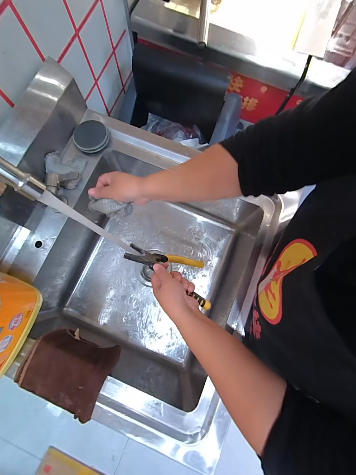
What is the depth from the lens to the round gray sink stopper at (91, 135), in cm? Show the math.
Opposite edges: (72, 136), (110, 136)
Actual span across the view ~ 9.1 cm
Apparent span = 110 - 72 = 38 px
Focal length ~ 210 px
Depth = focal length * actual span / apparent span = 210 * 9.1 / 38 = 50.3 cm
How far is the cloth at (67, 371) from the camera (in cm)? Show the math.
Opposite edges: (29, 350), (103, 385)
Actual span across the view ~ 17.2 cm
Apparent span = sqrt((103 - 29)**2 + (385 - 350)**2) = 82 px
Depth = focal length * actual span / apparent span = 210 * 17.2 / 82 = 44.0 cm
